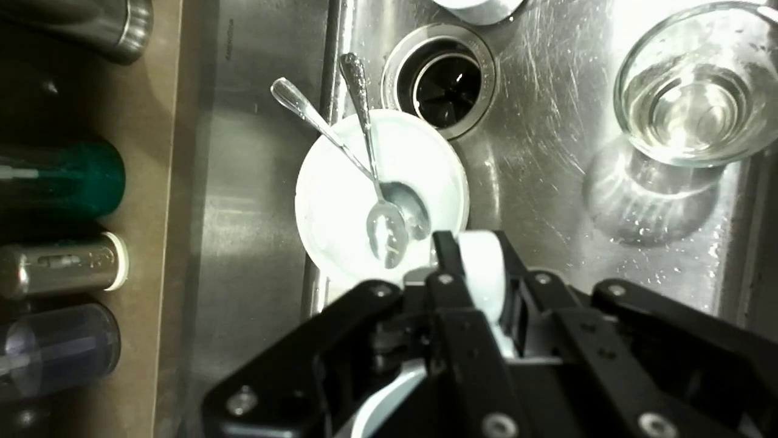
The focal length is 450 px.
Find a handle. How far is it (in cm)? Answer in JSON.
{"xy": [284, 92], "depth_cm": 40.1}
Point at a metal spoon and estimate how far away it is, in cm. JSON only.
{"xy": [385, 224], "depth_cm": 42.0}
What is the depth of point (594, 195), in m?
0.379
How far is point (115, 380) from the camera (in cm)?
35.5
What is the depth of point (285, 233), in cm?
45.1
